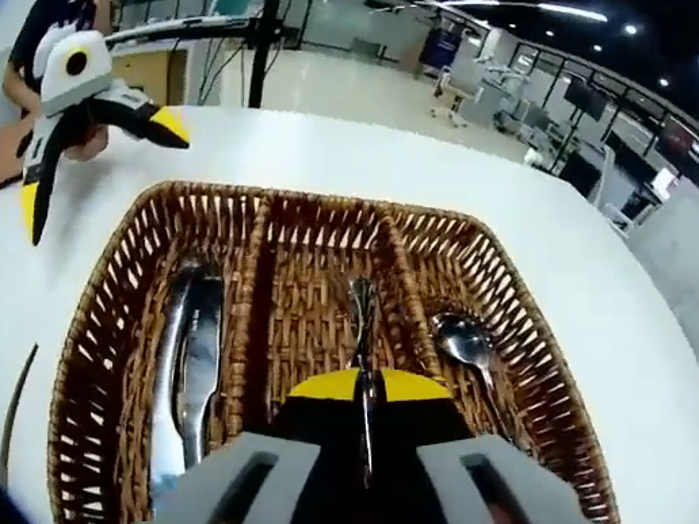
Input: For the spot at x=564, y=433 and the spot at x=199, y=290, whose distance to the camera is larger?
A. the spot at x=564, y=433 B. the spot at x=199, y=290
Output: B.
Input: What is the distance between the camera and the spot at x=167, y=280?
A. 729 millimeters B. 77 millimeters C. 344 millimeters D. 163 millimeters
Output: D.
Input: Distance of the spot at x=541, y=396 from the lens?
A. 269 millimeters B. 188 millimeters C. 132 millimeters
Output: C.
